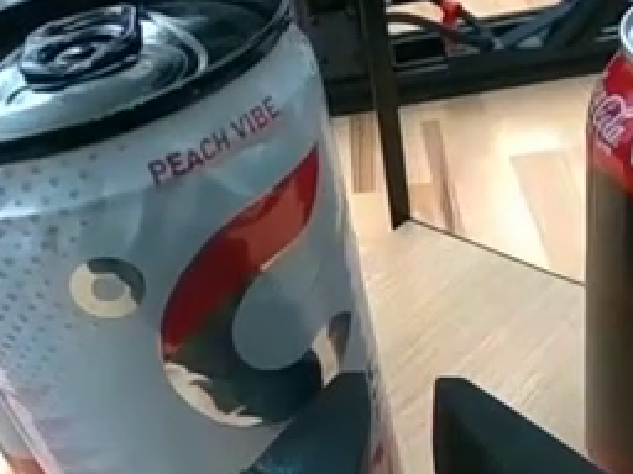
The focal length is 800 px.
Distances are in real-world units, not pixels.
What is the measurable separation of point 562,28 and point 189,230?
44.9 centimetres

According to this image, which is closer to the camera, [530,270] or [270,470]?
[270,470]

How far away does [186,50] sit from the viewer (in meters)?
0.100

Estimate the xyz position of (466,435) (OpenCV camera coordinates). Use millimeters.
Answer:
(16, 22, 86)

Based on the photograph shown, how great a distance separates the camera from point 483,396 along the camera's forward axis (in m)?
0.096

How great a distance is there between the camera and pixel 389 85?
1.009 ft

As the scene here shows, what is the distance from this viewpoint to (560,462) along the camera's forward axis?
2.99 inches

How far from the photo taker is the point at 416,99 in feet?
1.686

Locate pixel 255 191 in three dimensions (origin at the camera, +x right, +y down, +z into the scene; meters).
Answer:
(-0.007, -0.006, 0.099)

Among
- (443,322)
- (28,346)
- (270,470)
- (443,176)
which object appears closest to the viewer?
(270,470)

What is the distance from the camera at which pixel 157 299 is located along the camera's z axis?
0.326 feet

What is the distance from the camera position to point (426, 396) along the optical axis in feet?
0.820

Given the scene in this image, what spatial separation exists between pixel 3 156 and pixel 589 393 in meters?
0.152

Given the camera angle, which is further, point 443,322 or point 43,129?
point 443,322

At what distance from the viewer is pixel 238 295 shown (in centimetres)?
10.3

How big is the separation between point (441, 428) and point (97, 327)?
4.4 cm

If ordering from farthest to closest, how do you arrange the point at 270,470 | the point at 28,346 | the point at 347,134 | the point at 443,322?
the point at 347,134 > the point at 443,322 > the point at 28,346 > the point at 270,470

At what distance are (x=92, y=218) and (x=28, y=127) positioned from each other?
1.3 centimetres

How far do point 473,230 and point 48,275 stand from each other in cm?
31.6

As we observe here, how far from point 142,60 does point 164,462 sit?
0.183 ft

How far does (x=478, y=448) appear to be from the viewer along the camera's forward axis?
0.268 feet

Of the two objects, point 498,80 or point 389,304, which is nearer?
point 389,304

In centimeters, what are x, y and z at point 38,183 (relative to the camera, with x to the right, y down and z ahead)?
(-3.1, -0.6, 9.1)
